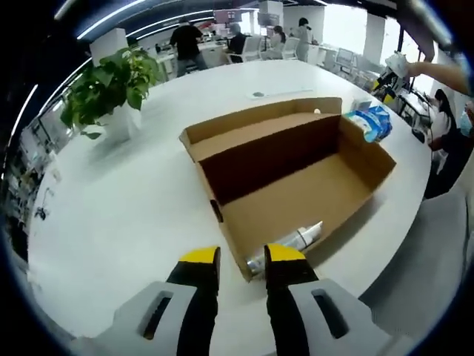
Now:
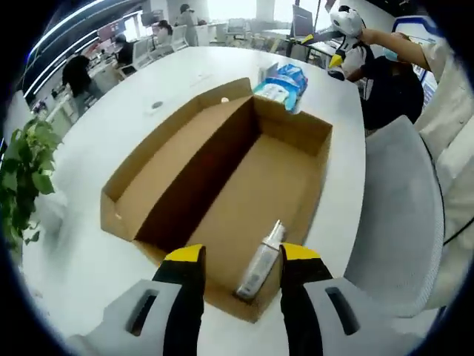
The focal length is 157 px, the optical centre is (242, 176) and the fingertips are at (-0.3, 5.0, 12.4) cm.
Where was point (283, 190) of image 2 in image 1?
[335, 202]
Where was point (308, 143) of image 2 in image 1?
[372, 176]
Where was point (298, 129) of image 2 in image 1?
[368, 160]
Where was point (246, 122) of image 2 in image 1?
[328, 134]
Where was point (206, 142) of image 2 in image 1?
[287, 129]
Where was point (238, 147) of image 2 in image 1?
[313, 152]
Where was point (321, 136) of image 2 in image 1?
[384, 171]
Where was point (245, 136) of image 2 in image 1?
[322, 146]
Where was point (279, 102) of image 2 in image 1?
[360, 127]
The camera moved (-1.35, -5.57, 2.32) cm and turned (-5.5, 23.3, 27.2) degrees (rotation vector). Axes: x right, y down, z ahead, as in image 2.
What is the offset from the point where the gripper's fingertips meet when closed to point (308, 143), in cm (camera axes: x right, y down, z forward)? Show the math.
Match in image 1: (372, 176)
Lens distortion: too large to triangulate
Depth ~ 27.9 cm
Right of the camera ~ 12.7 cm
Down from the camera ~ -6.4 cm
Offset = (right, down, depth) - fingertips = (12.7, -6.4, 27.9) - (-0.3, 5.0, 12.4) = (13.0, -11.4, 15.5) cm
If I closed now, would that point be between the fingertips? no
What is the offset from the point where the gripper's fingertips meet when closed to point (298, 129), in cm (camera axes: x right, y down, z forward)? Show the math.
Match in image 1: (368, 160)
Lens distortion: too large to triangulate
Depth ~ 26.6 cm
Right of the camera ~ 10.2 cm
Down from the camera ~ -8.7 cm
Offset = (right, down, depth) - fingertips = (10.2, -8.7, 26.6) - (-0.3, 5.0, 12.4) = (10.5, -13.7, 14.2) cm
If I closed now, would that point be between the fingertips? no
